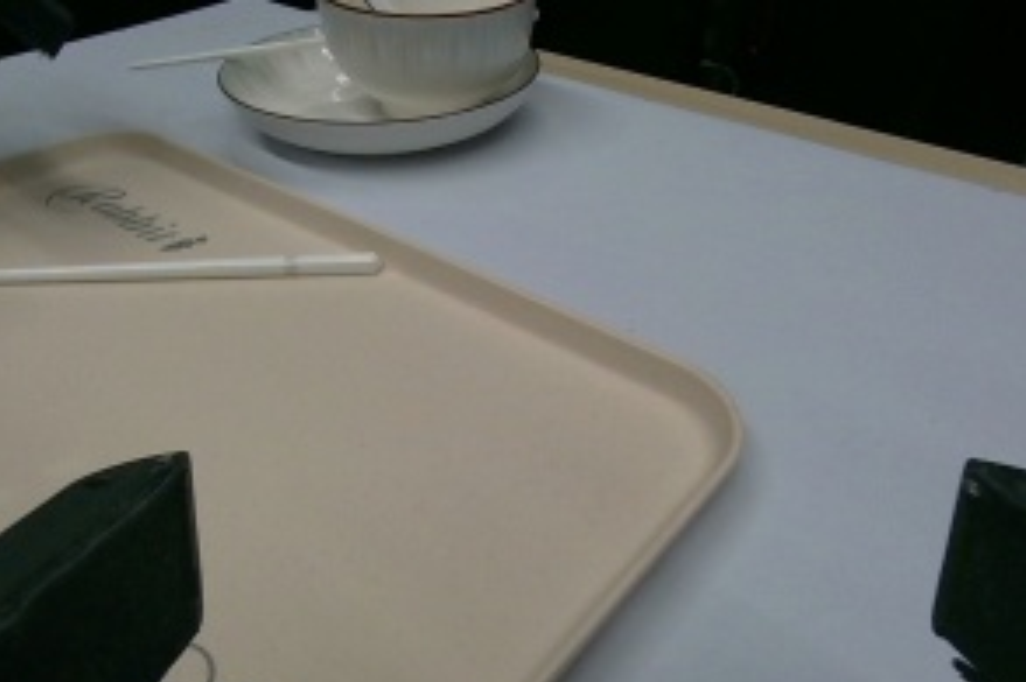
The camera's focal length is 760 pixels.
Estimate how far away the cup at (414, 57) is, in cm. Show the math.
Actual size: about 9.8 cm
Edge pixels: (334, 57), (523, 57)
Size in pixels = 523 - 334 = 189 px
Depth = focal length * actual size / size in pixels = 760 * 9.8 / 189 = 39.4 cm
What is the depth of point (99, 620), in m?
0.071
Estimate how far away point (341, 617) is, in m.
0.194
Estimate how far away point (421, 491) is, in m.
0.224
